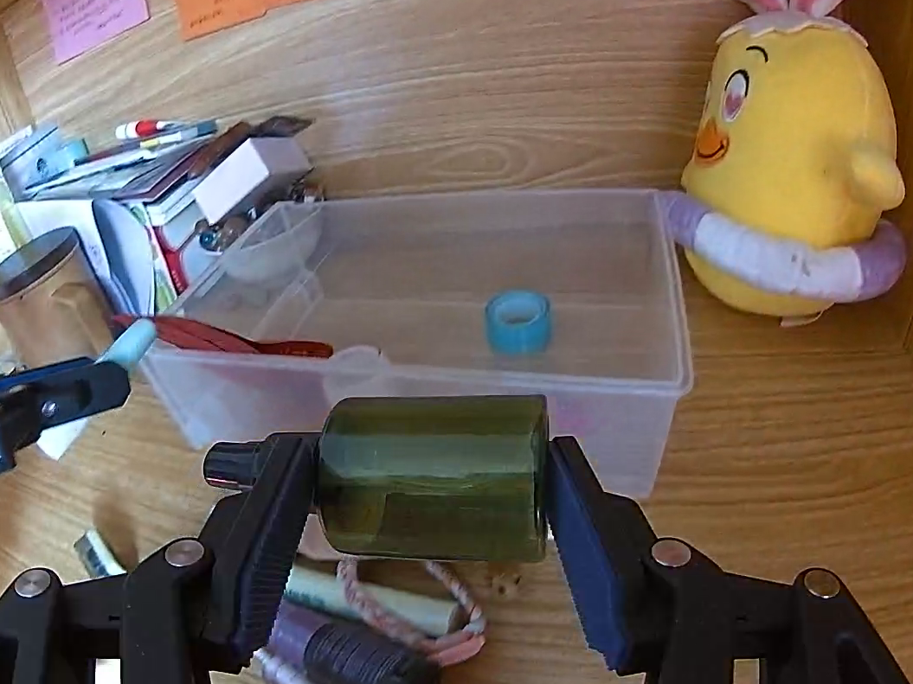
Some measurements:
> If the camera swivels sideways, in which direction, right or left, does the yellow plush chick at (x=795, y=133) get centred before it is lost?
right
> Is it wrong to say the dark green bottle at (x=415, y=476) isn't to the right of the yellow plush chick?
no
